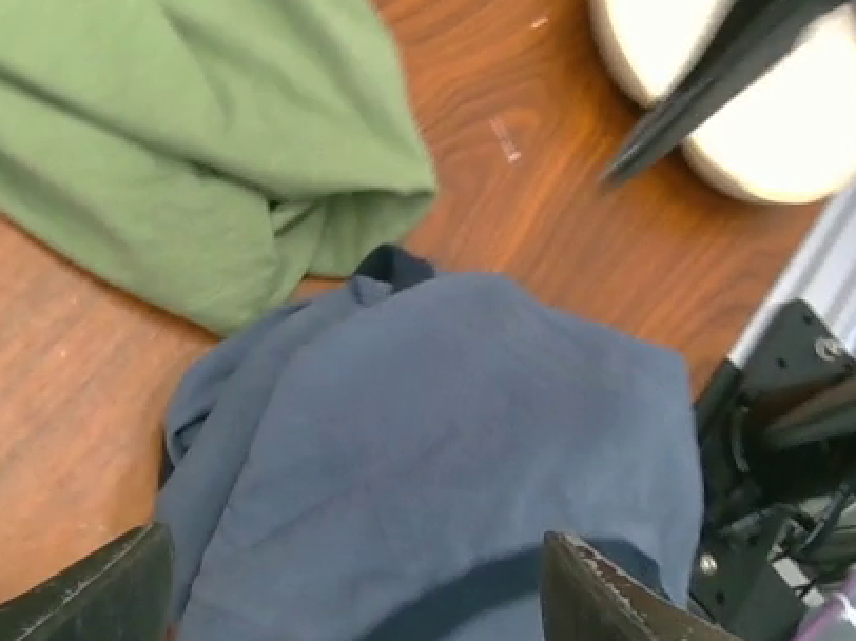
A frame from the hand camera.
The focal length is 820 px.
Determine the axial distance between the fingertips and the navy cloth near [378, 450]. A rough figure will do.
about 4 inches
